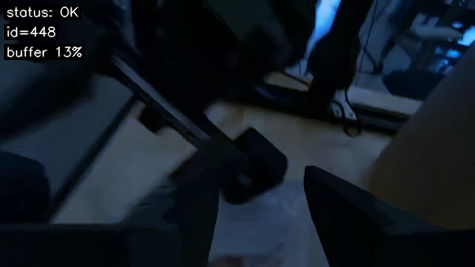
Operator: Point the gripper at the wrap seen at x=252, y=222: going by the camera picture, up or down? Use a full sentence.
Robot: For the fingers to point right at the wrap seen at x=252, y=222, the wrist-cam view says move down.
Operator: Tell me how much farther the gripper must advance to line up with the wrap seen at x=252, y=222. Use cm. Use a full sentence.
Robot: Along the tool axis, the wrap seen at x=252, y=222 sits beyond the tool tip by 16.6 cm.
